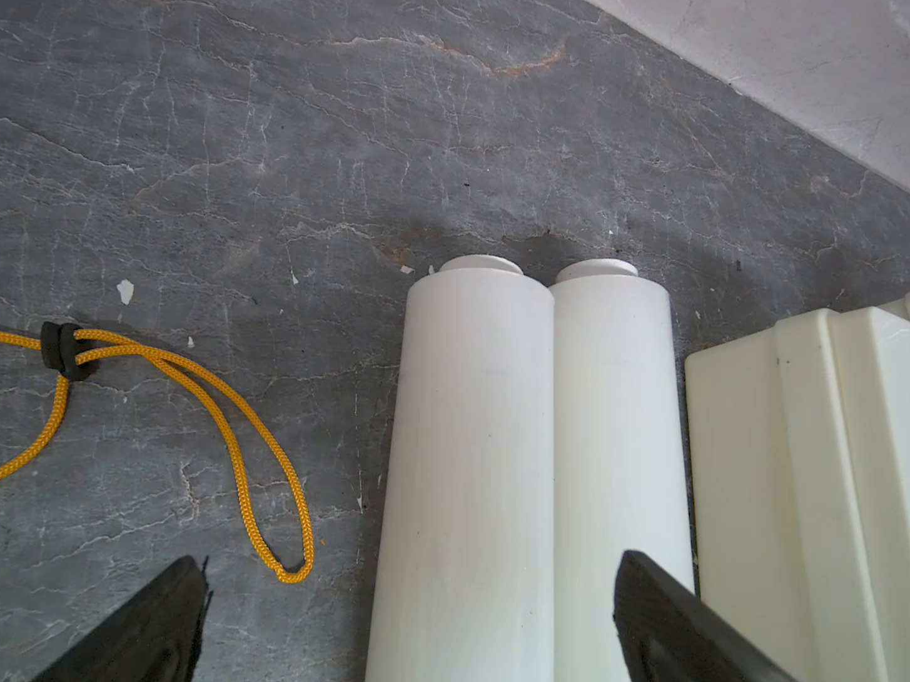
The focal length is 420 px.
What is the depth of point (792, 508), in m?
0.19
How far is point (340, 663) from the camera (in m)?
0.17
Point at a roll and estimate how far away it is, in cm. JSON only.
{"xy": [458, 668], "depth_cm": 13.1}
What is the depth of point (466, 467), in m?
0.15
